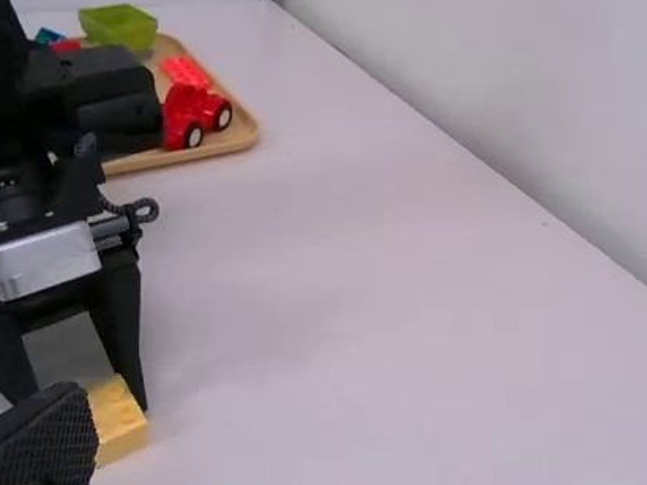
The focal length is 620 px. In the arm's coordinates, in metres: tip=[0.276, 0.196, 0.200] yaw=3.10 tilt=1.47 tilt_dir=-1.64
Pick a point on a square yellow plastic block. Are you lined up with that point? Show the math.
Square yellow plastic block: pixel (122, 427)
Going straight down, the gripper lands: below the image
Error right in the image ≈ -0.101 m
Error up in the image ≈ 0.144 m
Image right, in the arm's axes = (cos(yaw), sin(yaw)) = (cos(3.10), sin(3.10)) = (-0.999, 0.042)
Image up, in the arm's axes = (-sin(yaw), cos(yaw)) = (-0.042, -0.999)
Move = error right * image right + error up * image up = -0.101 * (-0.999, 0.042) + 0.144 * (-0.042, -0.999) = (0.095, -0.148) m
Goal = tip + move = (0.276, 0.196) + (0.095, -0.148) = (0.371, 0.048) m
Distance to move = sqrt(0.095^2 + (-0.148)^2) = 0.176 m
Lined up (within 0.02 m)? 0.176 >= 0.02, so no
